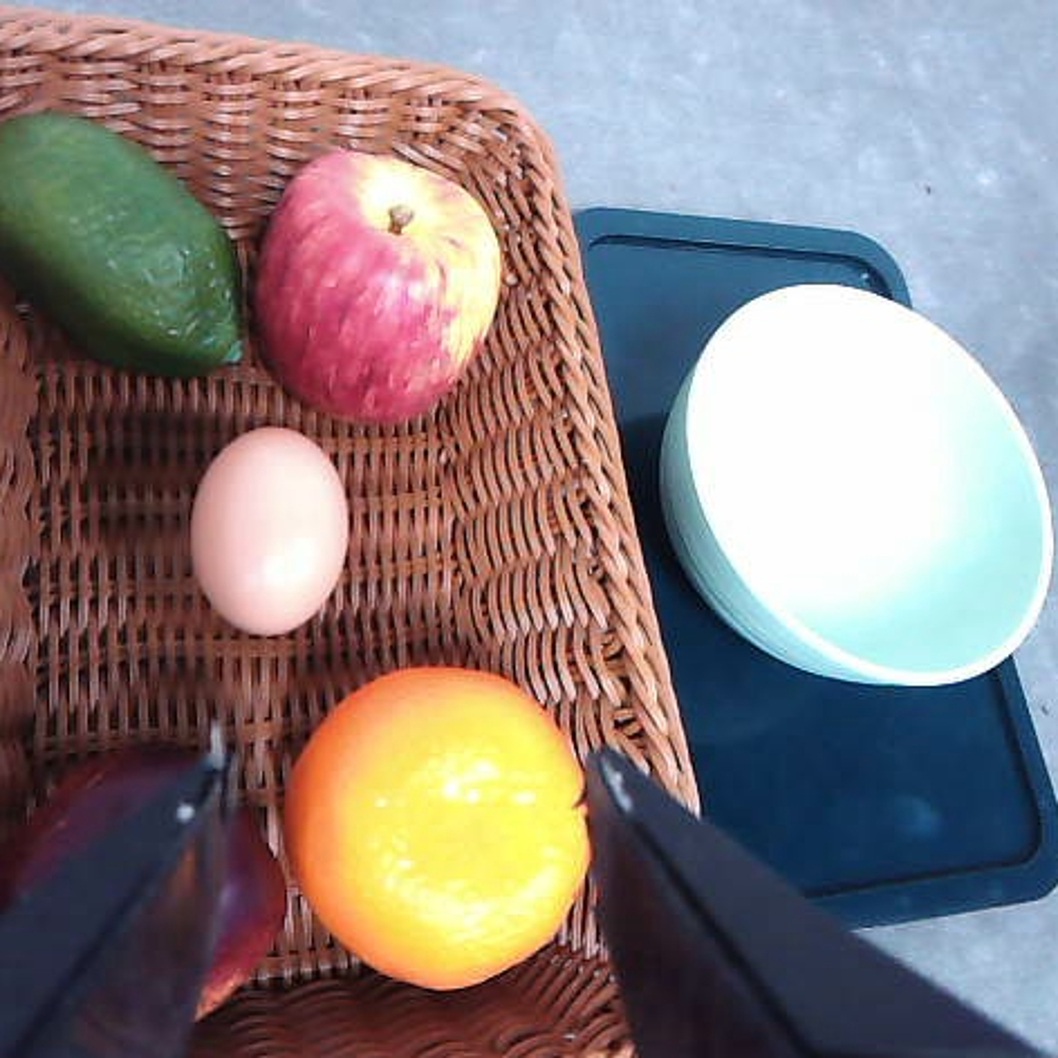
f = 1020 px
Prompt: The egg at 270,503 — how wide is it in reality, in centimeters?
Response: 4.3 cm, roughly.

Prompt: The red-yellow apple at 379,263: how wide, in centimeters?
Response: Best guess: 6.6 cm.

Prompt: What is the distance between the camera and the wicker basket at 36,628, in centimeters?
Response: Estimated at 28.4 cm.

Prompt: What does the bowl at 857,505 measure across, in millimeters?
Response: My estimate is 142 mm.

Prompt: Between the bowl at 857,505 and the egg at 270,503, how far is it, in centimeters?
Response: Best guess: 23.6 cm.

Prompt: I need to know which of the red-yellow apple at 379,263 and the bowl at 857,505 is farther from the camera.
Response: The bowl, I'd say.

